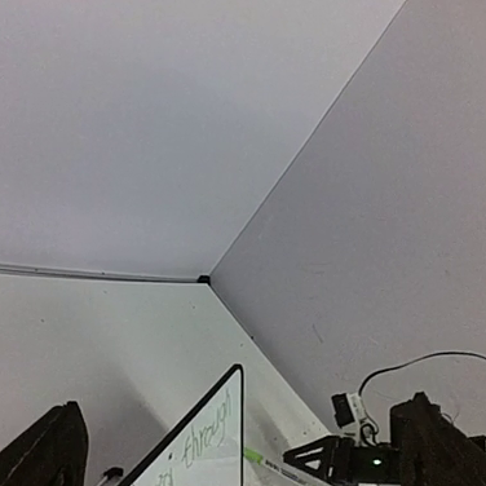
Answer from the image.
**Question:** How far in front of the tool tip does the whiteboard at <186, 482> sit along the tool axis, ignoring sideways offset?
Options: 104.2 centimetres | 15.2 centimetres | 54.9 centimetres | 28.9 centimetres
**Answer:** 15.2 centimetres

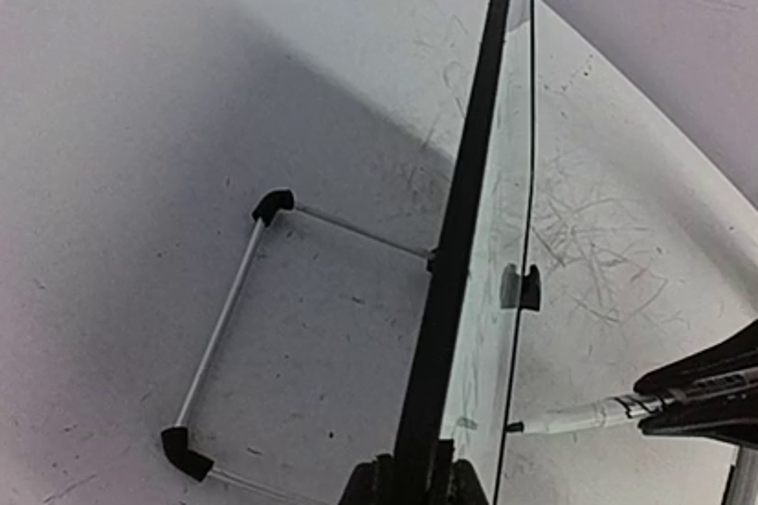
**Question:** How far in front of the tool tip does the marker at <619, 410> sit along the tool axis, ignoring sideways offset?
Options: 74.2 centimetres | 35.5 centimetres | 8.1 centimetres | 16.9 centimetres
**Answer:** 8.1 centimetres

